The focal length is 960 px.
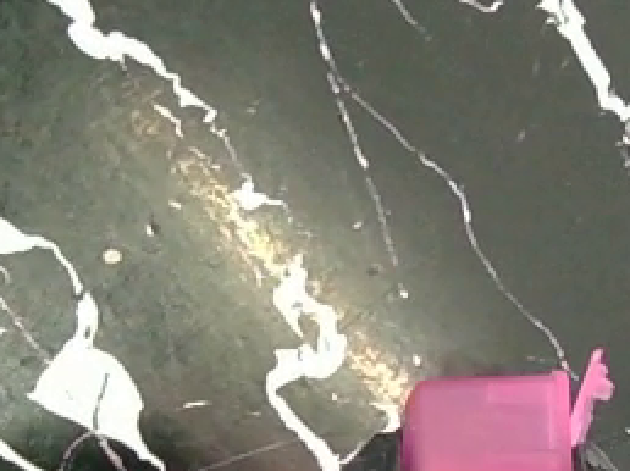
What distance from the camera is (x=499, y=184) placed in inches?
8.55

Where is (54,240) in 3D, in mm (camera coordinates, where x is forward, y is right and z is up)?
(165, -41, -1)

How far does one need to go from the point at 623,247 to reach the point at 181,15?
123 mm

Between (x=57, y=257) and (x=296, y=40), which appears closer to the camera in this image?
(x=57, y=257)

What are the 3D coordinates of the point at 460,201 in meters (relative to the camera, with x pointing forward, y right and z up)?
(0.211, 0.032, 0.008)

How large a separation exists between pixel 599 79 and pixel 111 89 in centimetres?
12.5

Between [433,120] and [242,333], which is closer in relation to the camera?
[242,333]

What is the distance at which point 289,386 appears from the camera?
0.184 meters

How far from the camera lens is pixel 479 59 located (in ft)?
0.715

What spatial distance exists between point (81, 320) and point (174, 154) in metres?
0.034

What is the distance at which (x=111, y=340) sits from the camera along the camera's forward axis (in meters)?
0.168

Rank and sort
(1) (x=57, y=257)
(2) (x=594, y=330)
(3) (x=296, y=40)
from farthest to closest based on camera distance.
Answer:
(2) (x=594, y=330)
(3) (x=296, y=40)
(1) (x=57, y=257)

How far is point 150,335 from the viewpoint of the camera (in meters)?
0.171

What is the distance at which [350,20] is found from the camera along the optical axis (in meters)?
0.201

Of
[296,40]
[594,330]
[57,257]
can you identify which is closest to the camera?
[57,257]

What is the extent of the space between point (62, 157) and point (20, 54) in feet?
0.056

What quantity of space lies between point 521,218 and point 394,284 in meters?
0.040

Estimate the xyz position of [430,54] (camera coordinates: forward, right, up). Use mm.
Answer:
(211, 26, 39)

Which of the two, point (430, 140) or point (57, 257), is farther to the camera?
point (430, 140)

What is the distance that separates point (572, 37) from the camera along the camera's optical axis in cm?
23.5

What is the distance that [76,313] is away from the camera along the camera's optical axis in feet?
0.543

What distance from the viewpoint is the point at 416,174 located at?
20.5 cm
